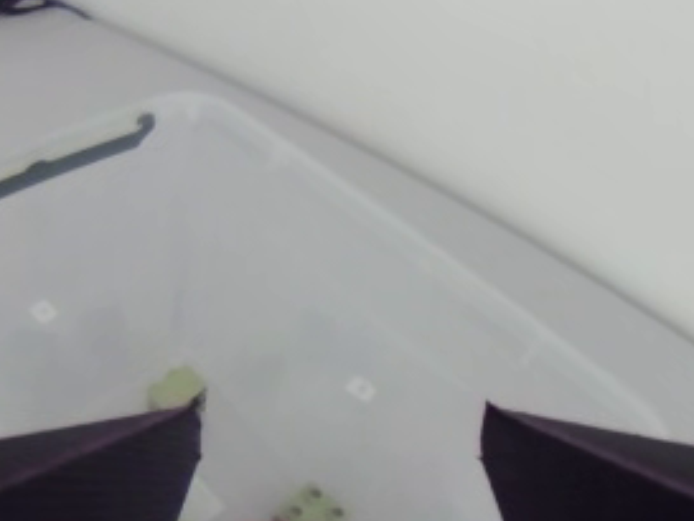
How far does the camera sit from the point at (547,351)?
Its depth is about 203 mm.
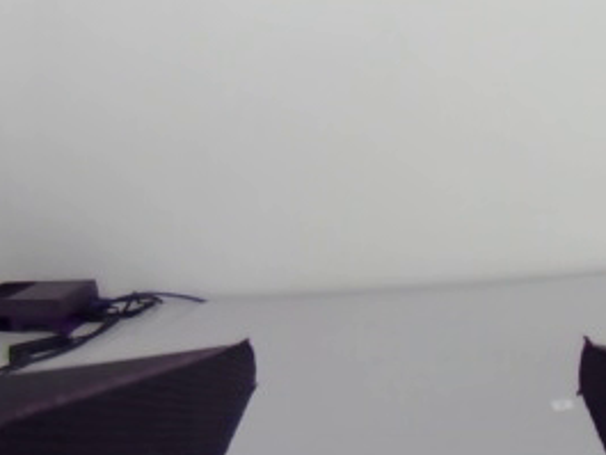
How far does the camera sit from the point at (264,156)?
Its depth is about 793 mm.
